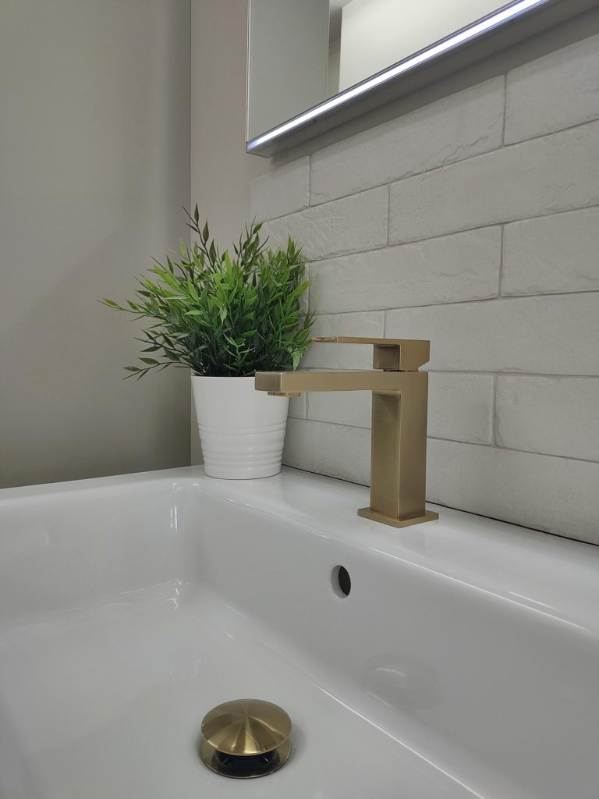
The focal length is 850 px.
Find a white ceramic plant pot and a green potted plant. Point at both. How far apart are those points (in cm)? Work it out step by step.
White ceramic plant pot: pixel (239, 427), depth ≈ 92.1 cm
Green potted plant: pixel (227, 340), depth ≈ 90.9 cm
Gap across the image ≈ 9.4 cm
Depth gap = 92.1 - 90.9 = 1.2 cm
Distance = √(gap across the image² + depth gap²) = √(9.4² + 1.2²) = 9.5 cm
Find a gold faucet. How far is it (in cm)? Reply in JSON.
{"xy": [386, 420], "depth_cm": 76.5}
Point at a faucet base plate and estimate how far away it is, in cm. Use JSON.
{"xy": [395, 520], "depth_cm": 74.8}
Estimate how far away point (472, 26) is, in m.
0.752
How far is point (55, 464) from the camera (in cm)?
112.1
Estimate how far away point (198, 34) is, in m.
1.217
